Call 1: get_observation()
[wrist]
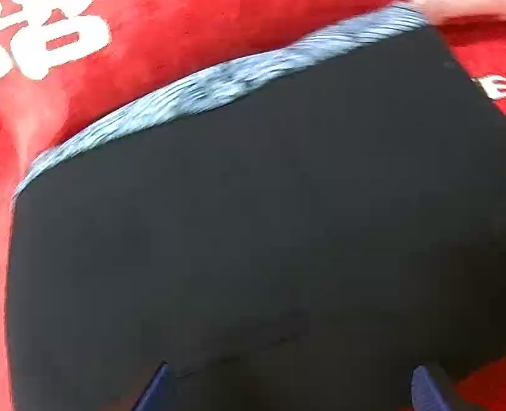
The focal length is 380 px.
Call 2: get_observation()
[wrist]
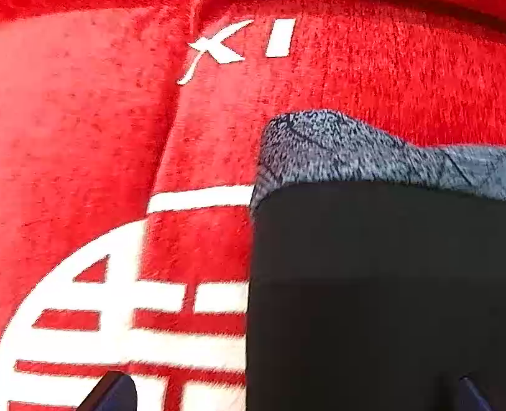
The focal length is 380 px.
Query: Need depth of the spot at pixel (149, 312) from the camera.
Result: The spot at pixel (149, 312) has a depth from the camera of 19.2 centimetres.
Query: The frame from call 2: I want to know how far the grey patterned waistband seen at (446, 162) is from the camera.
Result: Seen from the camera, the grey patterned waistband seen at (446, 162) lies at a depth of 12.8 centimetres.
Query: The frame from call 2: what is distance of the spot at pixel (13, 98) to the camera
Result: The spot at pixel (13, 98) is at a depth of 24.2 centimetres.
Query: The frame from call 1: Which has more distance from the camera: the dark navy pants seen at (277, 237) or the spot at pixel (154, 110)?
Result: From the camera's viewpoint, the farther of the spot at pixel (154, 110) and the dark navy pants seen at (277, 237) is the spot at pixel (154, 110).
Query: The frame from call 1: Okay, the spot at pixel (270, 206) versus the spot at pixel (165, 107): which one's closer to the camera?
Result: Out of the spot at pixel (270, 206) and the spot at pixel (165, 107), closest to the camera is the spot at pixel (270, 206).
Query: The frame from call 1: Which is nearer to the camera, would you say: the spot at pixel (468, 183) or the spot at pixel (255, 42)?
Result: In the depth comparison of the spot at pixel (468, 183) and the spot at pixel (255, 42), the closer one is the spot at pixel (468, 183).
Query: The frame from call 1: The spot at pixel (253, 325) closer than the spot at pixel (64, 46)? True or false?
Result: True
